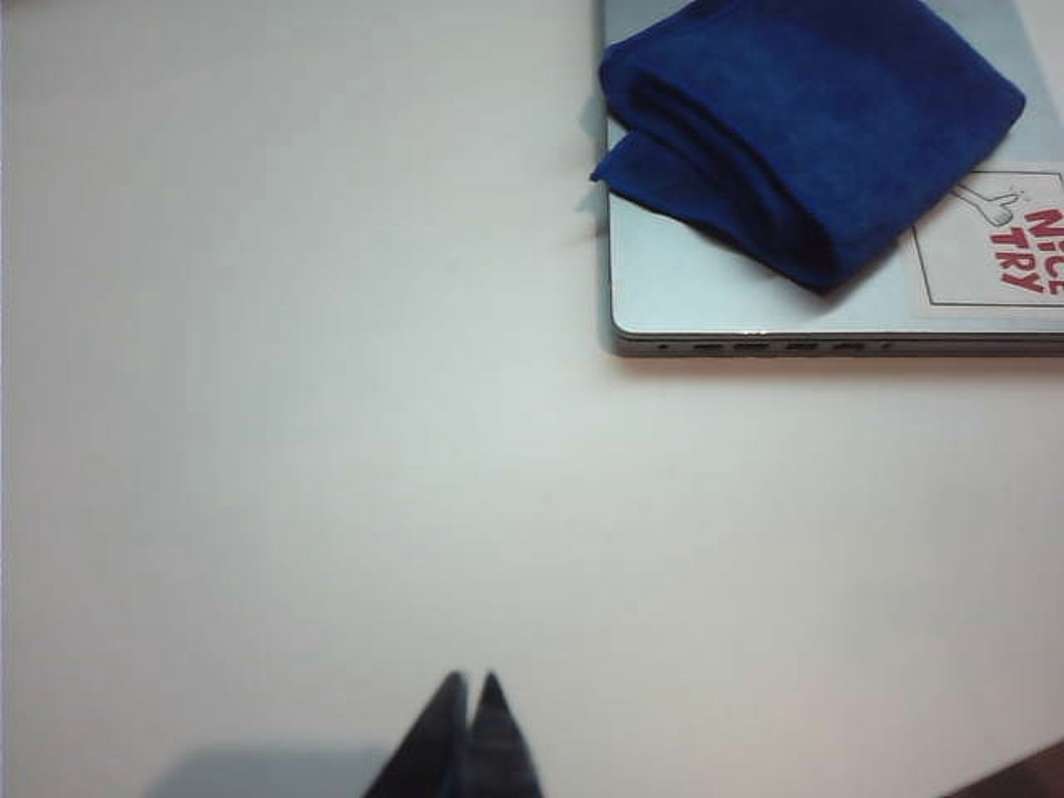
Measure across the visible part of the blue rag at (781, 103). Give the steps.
Actual size ≈ 17.0 cm
Edge pixels: (639, 33), (951, 187)
Size in the image = √((951 − 639)² + (187 − 33)²) = 348 px
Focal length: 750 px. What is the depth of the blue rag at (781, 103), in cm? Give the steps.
Depth = focal length × actual size / size in the image = 750 × 17.0 / 348 = 36.6 cm
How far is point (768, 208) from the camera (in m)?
0.325
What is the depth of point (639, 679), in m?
0.284
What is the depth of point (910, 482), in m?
0.315
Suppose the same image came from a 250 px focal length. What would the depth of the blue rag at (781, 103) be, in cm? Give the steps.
Depth = focal length × actual size / size in the image = 250 × 17.0 / 348 = 12.2 cm
